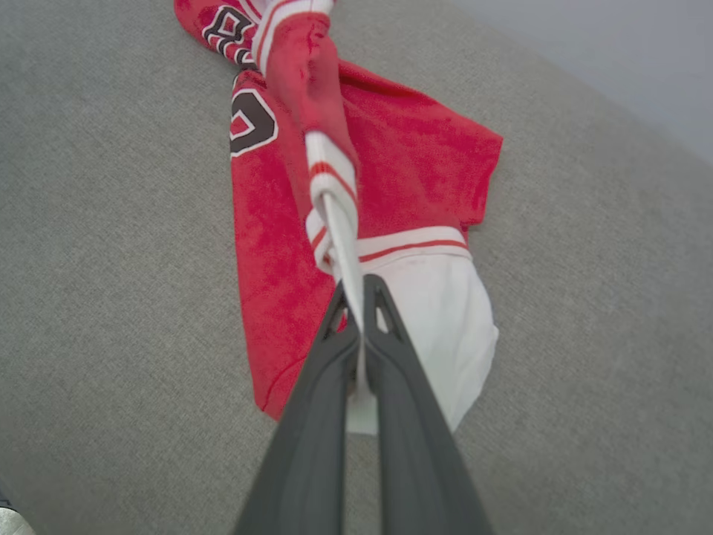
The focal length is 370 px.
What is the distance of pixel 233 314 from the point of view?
0.203m

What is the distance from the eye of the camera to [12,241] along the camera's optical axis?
213mm

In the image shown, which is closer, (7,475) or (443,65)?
(7,475)

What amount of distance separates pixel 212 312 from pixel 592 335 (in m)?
0.224

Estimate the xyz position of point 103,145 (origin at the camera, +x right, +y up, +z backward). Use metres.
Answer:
(-0.167, 0.081, -0.234)

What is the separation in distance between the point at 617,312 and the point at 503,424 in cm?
10.7

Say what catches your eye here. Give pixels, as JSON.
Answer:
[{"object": "fabric", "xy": [335, 208]}]

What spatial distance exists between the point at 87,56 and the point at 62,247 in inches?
6.08

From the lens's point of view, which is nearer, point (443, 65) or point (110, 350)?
point (110, 350)

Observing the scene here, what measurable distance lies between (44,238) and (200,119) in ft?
0.401

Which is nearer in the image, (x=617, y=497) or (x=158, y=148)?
(x=617, y=497)

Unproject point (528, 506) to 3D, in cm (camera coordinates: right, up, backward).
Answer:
(8.8, -12.2, -18.2)

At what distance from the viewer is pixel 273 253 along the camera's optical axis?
0.204 m

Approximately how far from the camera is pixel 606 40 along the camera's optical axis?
417 millimetres

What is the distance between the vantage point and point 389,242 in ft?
0.580

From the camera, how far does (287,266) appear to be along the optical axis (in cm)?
20.1

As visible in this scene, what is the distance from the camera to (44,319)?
201 millimetres

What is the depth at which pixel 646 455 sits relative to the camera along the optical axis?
0.642ft
